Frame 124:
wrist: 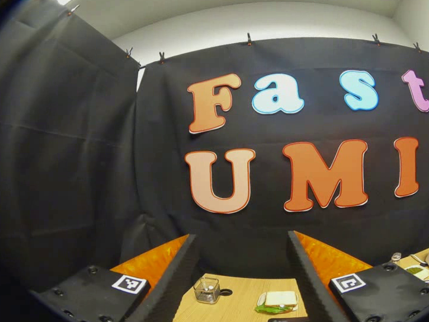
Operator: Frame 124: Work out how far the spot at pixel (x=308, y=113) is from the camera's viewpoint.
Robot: The distance from the camera to the spot at pixel (x=308, y=113) is 63.2 centimeters.
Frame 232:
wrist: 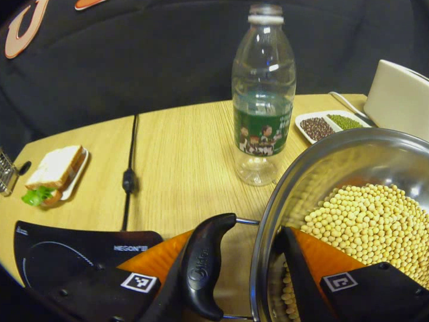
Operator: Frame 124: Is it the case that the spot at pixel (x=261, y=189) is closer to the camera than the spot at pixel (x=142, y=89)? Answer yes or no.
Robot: Yes.
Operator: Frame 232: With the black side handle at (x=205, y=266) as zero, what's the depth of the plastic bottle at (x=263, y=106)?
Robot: Measured from the camera, the plastic bottle at (x=263, y=106) sits behind the black side handle at (x=205, y=266) by 5.2 centimeters.
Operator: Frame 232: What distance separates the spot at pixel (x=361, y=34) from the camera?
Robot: The camera is separated from the spot at pixel (x=361, y=34) by 26.5 centimeters.
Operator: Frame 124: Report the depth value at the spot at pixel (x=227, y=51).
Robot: The scene depth at the spot at pixel (x=227, y=51) is 80.7 centimeters.
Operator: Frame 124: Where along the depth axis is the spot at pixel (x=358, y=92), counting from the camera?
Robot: The spot at pixel (x=358, y=92) has a depth from the camera of 55.3 centimeters.
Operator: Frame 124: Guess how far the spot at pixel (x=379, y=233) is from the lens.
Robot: The spot at pixel (x=379, y=233) sits 50.4 centimeters from the camera.
